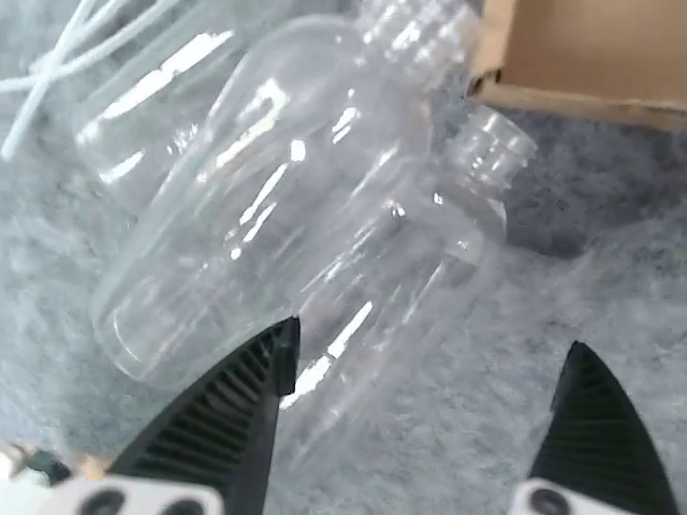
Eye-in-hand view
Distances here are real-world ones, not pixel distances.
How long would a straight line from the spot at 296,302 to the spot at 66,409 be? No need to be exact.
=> Looks like 11 cm.
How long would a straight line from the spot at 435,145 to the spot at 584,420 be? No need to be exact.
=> Looks like 9 cm.
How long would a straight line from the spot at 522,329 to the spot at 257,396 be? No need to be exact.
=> Looks like 9 cm.
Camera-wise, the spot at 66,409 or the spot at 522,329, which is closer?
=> the spot at 522,329
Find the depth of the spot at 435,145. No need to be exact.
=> Roughly 15 cm.
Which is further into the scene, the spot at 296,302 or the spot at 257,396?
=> The spot at 296,302, it's more distant.
